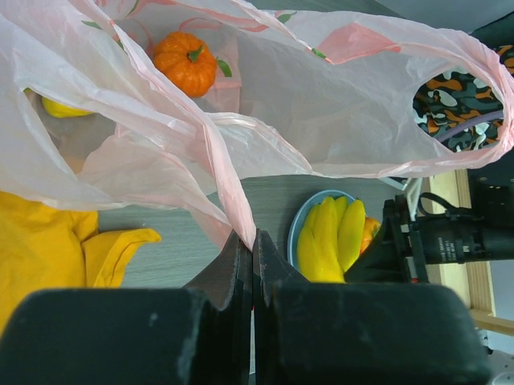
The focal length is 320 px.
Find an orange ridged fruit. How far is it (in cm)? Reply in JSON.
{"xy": [185, 62], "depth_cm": 37.6}
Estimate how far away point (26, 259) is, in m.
0.291
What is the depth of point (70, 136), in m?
0.347
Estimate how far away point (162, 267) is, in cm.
39.1
